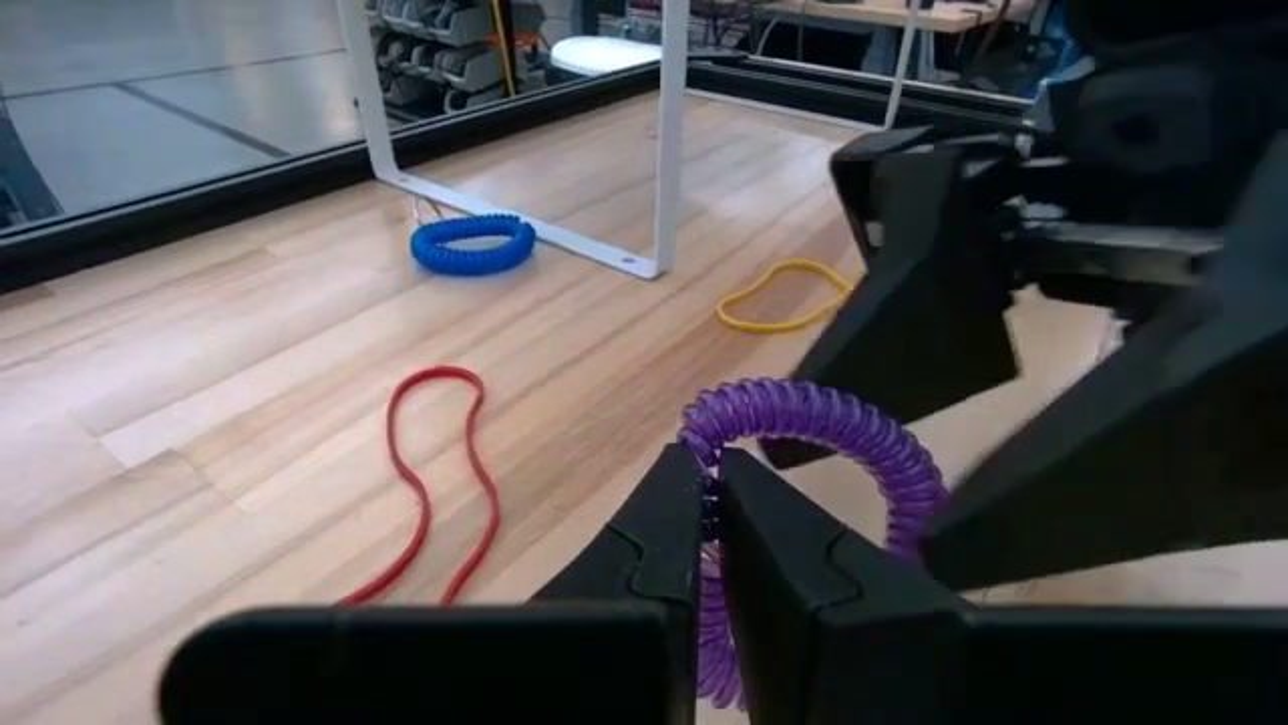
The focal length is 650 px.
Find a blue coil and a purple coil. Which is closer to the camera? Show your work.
Blue coil: at (463, 262), depth ≈ 29.8 cm
Purple coil: at (767, 409), depth ≈ 10.7 cm
Depths: 10.7 < 29.8
Answer: purple coil
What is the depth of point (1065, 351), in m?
0.263
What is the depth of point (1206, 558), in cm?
17.9
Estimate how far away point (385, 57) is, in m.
2.896
